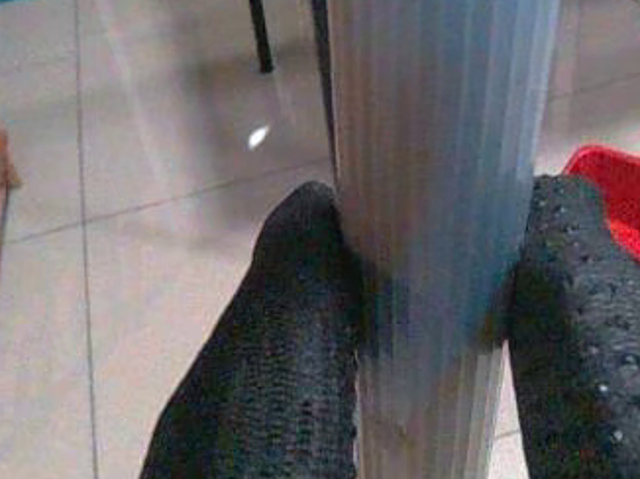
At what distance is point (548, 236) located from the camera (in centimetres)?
8.1

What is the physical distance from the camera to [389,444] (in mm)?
104

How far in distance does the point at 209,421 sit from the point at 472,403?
0.149 feet

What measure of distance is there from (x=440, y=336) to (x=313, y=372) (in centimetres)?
2.4

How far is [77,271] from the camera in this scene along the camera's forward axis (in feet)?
3.828

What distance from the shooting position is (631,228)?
108.4 cm

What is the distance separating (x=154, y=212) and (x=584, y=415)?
1.209 metres

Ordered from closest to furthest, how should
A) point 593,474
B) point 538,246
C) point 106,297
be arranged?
point 593,474, point 538,246, point 106,297

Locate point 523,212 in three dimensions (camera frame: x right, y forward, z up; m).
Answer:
(0.021, 0.080, 0.003)

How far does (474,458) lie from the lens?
109 mm

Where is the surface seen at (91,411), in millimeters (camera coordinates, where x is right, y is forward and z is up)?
(-275, 997, -205)

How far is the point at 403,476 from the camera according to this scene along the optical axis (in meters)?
0.108

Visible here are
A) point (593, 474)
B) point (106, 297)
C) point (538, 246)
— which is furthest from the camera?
point (106, 297)

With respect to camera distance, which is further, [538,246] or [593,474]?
[538,246]

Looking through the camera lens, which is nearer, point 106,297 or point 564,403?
point 564,403

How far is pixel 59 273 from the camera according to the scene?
1172mm

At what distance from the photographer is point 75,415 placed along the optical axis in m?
0.998

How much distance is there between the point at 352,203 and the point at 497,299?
1.9cm

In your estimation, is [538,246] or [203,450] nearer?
[203,450]

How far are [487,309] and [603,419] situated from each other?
2.6 centimetres

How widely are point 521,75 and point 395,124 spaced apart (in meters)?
0.012

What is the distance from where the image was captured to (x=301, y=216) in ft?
0.289

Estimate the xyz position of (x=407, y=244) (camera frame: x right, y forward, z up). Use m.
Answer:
(0.009, 0.078, 0.000)
